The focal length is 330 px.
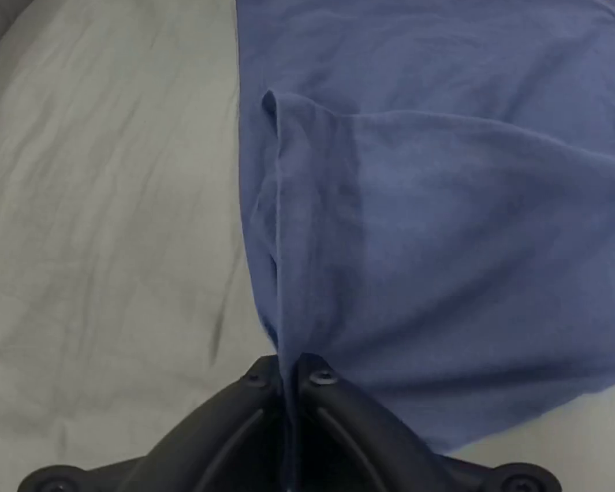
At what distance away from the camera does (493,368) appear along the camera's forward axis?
0.430ft

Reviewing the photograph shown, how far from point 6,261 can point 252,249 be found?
195 millimetres

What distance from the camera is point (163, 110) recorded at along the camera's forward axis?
7.89 inches

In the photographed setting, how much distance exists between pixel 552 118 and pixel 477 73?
0.06 m

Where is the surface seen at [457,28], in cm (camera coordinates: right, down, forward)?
(12.3, -17.0, 20.6)

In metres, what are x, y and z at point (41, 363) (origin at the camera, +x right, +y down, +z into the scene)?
(-0.161, 0.076, 0.150)

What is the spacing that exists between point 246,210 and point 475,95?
16.0 cm

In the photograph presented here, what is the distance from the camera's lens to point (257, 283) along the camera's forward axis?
15.5 centimetres

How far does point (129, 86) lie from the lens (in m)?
0.21

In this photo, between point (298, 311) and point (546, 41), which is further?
point (546, 41)

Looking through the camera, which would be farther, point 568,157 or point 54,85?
point 54,85

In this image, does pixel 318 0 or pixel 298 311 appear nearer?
pixel 298 311

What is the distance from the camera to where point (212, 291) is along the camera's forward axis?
0.516ft

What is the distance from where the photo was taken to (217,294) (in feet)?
0.51

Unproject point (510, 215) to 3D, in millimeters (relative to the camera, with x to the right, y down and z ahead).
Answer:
(108, -15, 153)

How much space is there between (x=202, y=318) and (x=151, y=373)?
0.132 ft

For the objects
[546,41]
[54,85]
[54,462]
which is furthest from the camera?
[54,85]

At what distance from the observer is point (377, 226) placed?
0.16 metres

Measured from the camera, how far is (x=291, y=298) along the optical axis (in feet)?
0.46

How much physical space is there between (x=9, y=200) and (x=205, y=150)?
7.25 inches

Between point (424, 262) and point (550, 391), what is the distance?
0.10m

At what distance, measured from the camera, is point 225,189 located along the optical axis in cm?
17.5

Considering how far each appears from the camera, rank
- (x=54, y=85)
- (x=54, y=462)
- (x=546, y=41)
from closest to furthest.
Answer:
(x=54, y=462) < (x=546, y=41) < (x=54, y=85)
